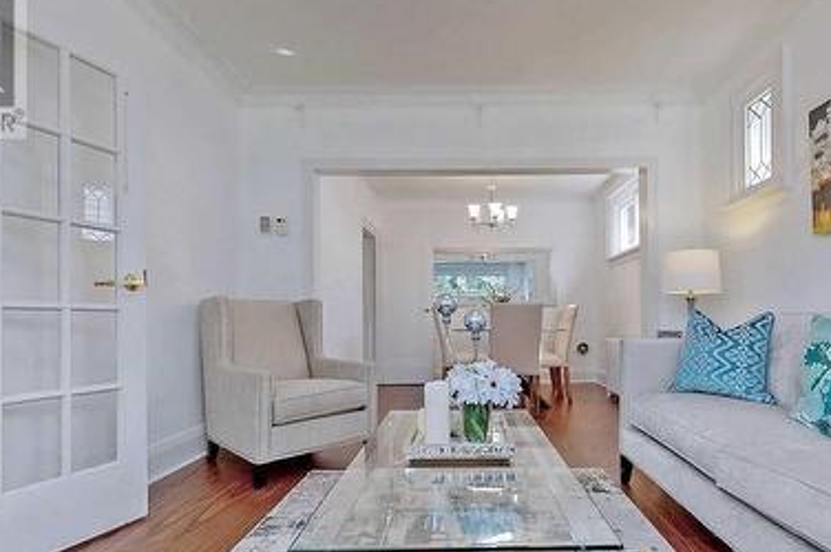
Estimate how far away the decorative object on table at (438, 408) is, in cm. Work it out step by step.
Edge pixels: (436, 380), (438, 443)
Actual size ≈ 20.7 cm
Size in the image = √((438 - 436)² + (443 - 380)²) = 63 px
Focal length ≈ 610 px
Depth = focal length · actual size / size in the image = 610 · 20.7 / 63 = 200.4 cm
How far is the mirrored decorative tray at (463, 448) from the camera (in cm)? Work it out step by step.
Edge pixels: (407, 448), (514, 446)
Actual size ≈ 32.5 cm
Size in the image = √((514 - 407)² + (448 - 446)²) = 107 px
Depth = focal length · actual size / size in the image = 610 · 32.5 / 107 = 185.3 cm
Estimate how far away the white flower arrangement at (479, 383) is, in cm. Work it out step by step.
Edge pixels: (445, 380), (522, 383)
Actual size ≈ 24.9 cm
Size in the image = √((522 - 445)² + (383 - 380)²) = 77 px
Depth = focal length · actual size / size in the image = 610 · 24.9 / 77 = 197.3 cm
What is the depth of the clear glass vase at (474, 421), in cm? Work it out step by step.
Edge pixels: (475, 404), (475, 442)
Actual size ≈ 12.8 cm
Size in the image = 442 - 404 = 38 px
Depth = focal length · actual size / size in the image = 610 · 12.8 / 38 = 205.5 cm
